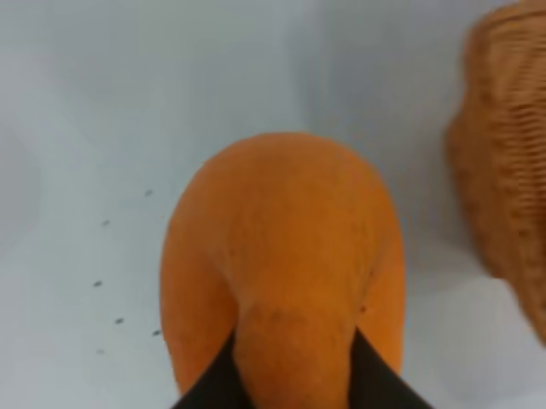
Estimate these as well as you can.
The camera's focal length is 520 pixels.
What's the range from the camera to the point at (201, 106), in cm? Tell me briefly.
Roughly 33.7 centimetres from the viewpoint.

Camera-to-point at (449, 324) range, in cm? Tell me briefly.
I'd say 33.8 centimetres.

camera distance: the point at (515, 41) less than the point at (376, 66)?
yes

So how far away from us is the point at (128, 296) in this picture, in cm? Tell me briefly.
About 31.5 centimetres.

